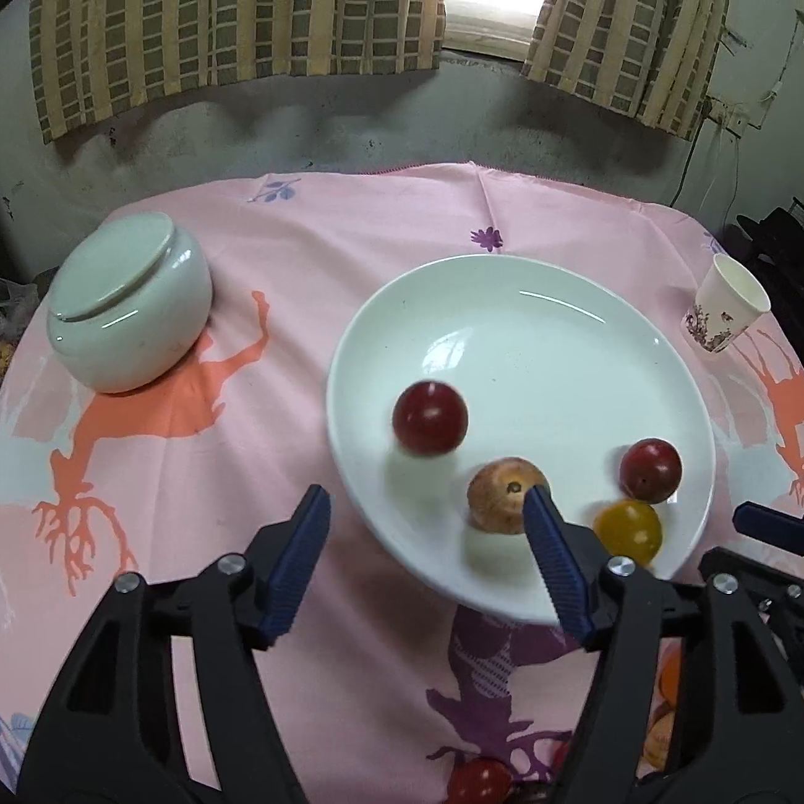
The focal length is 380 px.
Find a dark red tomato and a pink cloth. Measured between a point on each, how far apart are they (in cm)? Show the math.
Dark red tomato: at (430, 420), depth ≈ 18.7 cm
Pink cloth: at (385, 676), depth ≈ 14.3 cm
Offset in the image plane ≈ 12.3 cm
Depth offset = 18.7 − 14.3 = 4.4 cm
Straight-line distance = √(offset in the image plane² + depth offset²) = √(12.3² + 4.4²) = 13.1 cm
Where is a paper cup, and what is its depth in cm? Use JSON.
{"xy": [728, 302], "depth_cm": 24.2}
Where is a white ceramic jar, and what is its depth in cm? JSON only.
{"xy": [131, 297], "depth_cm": 17.3}
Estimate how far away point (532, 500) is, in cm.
10.9
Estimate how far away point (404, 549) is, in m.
0.155
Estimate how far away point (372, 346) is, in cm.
23.1
